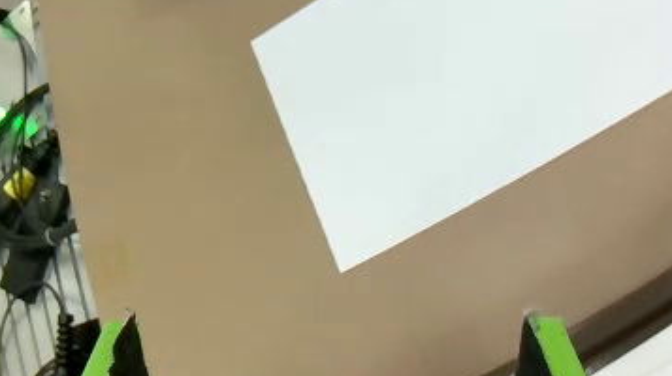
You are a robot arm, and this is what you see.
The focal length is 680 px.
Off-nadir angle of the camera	30°
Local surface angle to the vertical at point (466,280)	90°
